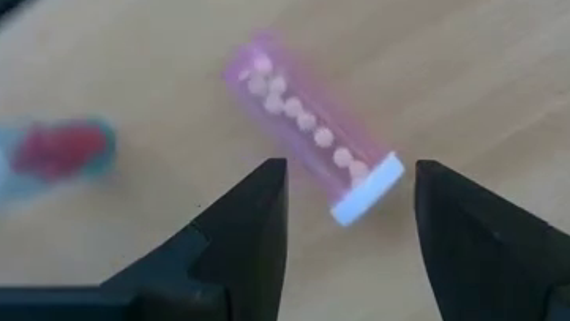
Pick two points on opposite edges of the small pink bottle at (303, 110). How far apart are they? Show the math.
True span ~ 7.0 cm
Opposite edges: (248, 43), (376, 200)
Apparent span = sqrt((376 - 248)**2 + (200 - 43)**2) = 203 px
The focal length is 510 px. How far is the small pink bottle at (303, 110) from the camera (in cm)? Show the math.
Distance from the camera = focal length * true span / apparent span = 510 * 7.0 / 203 = 17.6 cm
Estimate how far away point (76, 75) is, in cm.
19.7
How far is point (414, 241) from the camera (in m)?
0.173
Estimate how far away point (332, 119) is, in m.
0.178
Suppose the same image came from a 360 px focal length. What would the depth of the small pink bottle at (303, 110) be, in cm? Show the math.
Distance from the camera = focal length * true span / apparent span = 360 * 7.0 / 203 = 12.4 cm
